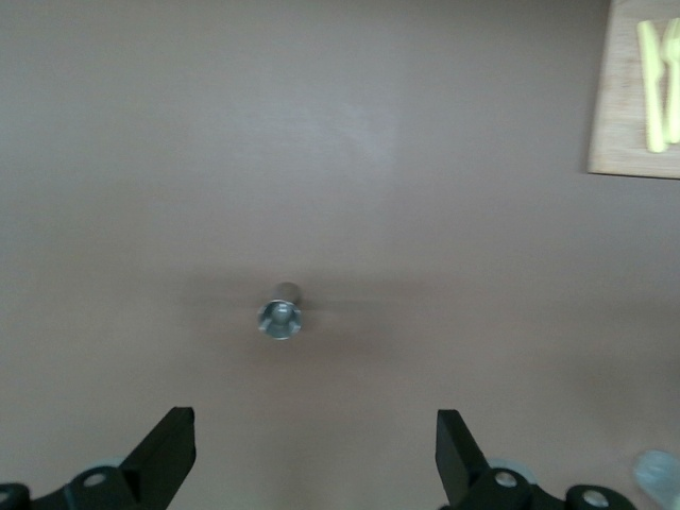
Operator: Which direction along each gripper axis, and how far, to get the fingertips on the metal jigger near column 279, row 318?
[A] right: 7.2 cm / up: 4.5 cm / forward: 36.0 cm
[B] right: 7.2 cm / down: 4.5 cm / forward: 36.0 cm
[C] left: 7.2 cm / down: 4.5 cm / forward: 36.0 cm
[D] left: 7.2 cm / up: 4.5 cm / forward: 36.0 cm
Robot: [C]
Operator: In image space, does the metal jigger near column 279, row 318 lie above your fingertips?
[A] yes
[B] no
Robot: [A]
